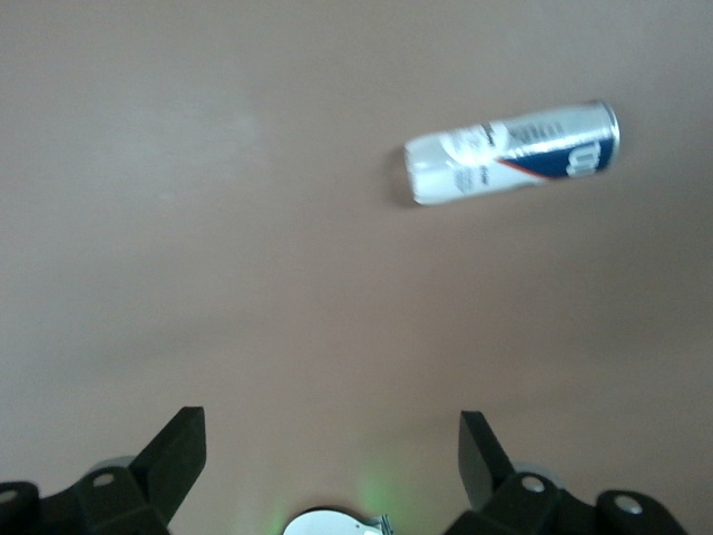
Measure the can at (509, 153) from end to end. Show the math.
True size ≈ 21.4 cm
Edges: (408, 173), (618, 132)
Size in pixels = √((618 - 408)² + (173 - 132)²) = 214 px
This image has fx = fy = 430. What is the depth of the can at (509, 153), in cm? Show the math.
Depth = focal length · true size / size in pixels = 430 · 21.4 / 214 = 43.0 cm
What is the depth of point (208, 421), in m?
0.644
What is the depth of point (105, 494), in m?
0.100
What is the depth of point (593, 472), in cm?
65.5
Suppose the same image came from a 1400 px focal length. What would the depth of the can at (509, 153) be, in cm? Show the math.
Depth = focal length · true size / size in pixels = 1400 · 21.4 / 214 = 140.0 cm
